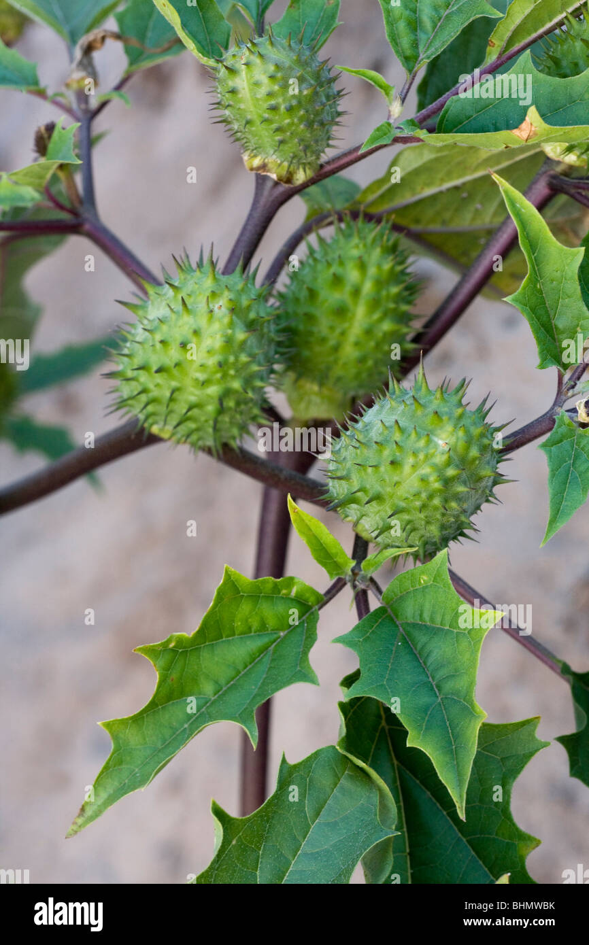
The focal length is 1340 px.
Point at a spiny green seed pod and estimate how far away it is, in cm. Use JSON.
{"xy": [344, 317], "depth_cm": 30.7}
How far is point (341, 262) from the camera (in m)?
0.31
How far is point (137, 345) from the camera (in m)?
0.29
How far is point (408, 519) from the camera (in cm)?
26.3
